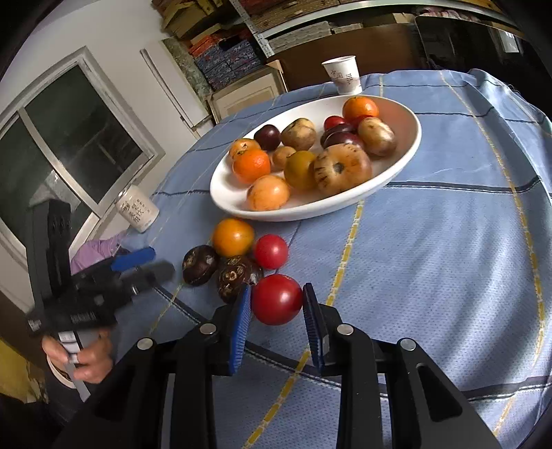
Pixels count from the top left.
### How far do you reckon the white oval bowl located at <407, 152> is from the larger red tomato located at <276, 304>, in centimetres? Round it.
About 15cm

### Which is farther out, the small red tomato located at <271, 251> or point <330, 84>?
Point <330, 84>

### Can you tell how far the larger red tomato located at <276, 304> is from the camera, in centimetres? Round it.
About 11cm

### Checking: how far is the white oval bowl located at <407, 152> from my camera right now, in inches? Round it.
About 5in

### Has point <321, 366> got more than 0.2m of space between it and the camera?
No

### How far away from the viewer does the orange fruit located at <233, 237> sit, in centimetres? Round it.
About 18cm

